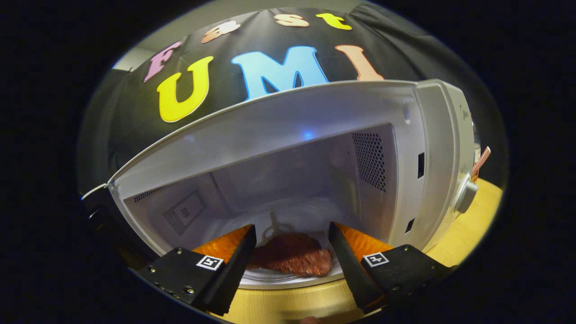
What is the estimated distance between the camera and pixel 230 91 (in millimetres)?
429

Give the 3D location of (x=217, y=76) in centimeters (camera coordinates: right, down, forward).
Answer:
(-29.1, -40.8, 40.8)

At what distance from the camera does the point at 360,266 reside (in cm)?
6.5

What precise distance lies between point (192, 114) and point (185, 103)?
79mm

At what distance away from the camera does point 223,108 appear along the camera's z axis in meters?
0.440

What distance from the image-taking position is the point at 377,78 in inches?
17.26

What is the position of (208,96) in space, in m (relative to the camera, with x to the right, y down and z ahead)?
(-0.314, -0.307, 0.422)

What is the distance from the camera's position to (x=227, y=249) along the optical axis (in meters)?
0.090

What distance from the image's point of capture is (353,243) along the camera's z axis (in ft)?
0.320

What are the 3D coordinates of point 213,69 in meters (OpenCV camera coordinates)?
(-0.317, -0.460, 0.398)

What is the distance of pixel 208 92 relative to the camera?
419 millimetres

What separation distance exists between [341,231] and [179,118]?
0.643 m

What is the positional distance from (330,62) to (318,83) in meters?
0.149

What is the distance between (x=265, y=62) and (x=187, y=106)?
357 millimetres

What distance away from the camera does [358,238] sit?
0.103 meters

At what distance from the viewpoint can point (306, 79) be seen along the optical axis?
0.442m
